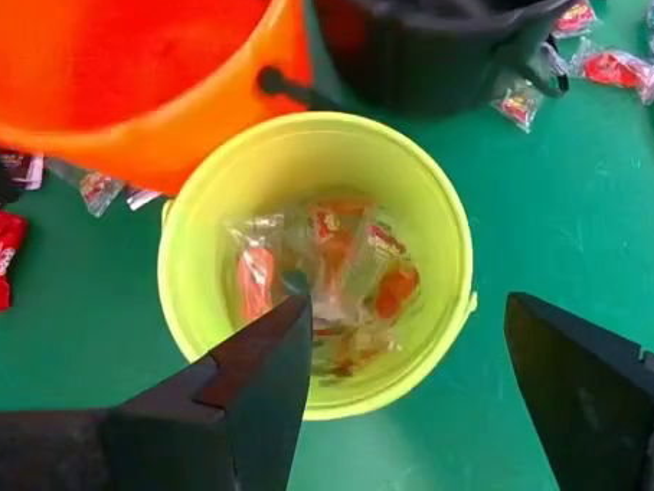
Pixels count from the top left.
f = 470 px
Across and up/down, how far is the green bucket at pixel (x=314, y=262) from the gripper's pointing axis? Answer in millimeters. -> Left 44 mm, then down 59 mm
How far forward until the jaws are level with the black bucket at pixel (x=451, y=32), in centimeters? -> 14.5 cm
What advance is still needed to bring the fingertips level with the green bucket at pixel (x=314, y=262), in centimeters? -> 16.0 cm
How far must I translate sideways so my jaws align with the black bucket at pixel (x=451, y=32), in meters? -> Right 0.027 m
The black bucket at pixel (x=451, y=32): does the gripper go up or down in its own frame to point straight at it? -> Up
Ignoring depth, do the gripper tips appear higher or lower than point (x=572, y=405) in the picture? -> Higher
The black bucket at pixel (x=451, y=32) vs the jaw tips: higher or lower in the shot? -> Higher
